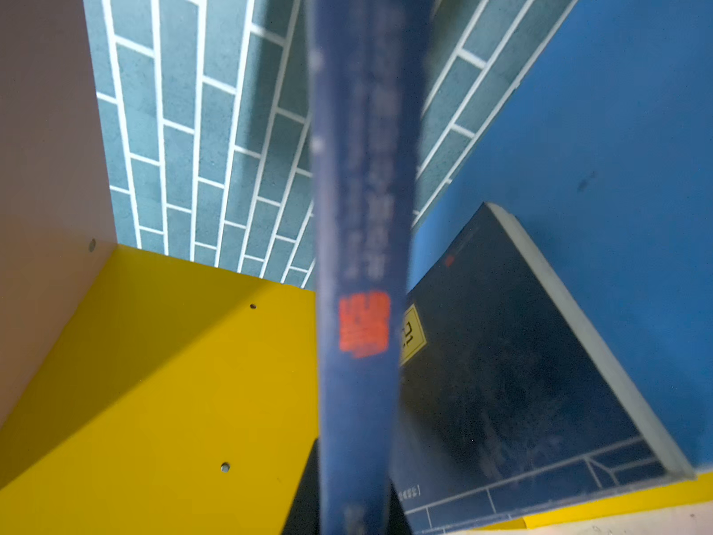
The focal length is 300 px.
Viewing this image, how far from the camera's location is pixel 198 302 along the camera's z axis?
0.27 meters

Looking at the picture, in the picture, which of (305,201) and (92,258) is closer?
(92,258)

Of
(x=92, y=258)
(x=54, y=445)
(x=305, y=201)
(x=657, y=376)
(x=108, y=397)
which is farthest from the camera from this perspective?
(x=305, y=201)

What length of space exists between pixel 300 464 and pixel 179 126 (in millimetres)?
372

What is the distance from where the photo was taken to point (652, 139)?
0.13m

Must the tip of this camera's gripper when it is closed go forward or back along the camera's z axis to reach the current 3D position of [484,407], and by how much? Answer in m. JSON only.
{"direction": "forward", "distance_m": 0.053}

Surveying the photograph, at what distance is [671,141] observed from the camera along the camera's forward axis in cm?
12.7

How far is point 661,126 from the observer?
0.432 feet

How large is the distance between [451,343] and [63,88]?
24.9cm

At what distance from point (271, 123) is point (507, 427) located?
369 millimetres

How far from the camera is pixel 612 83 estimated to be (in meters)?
0.15

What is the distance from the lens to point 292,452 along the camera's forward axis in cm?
22.0

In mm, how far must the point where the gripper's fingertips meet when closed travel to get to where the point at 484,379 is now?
89

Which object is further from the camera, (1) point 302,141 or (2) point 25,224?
(1) point 302,141

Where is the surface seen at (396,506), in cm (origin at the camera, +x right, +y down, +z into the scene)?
(0.9, 4.9, 6.5)

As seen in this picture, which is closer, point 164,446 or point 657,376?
point 657,376

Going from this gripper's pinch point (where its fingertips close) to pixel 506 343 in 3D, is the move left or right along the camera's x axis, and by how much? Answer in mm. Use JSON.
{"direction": "right", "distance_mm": 76}

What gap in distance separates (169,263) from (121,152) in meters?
0.21

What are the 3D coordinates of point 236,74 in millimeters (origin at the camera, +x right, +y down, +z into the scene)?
(-130, -195, 330)

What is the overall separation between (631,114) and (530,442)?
0.14 metres

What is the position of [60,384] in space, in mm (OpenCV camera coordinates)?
(-194, 72, 185)

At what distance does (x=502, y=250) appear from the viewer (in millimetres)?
159

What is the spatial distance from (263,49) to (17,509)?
0.38m

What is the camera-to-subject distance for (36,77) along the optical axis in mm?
141

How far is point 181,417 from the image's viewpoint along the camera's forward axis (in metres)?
0.20

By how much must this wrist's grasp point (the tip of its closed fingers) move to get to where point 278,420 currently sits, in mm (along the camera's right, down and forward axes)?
(-56, 58, 138)

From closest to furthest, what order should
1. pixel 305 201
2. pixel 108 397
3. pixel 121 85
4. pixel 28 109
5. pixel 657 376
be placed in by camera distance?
pixel 657 376
pixel 28 109
pixel 108 397
pixel 121 85
pixel 305 201
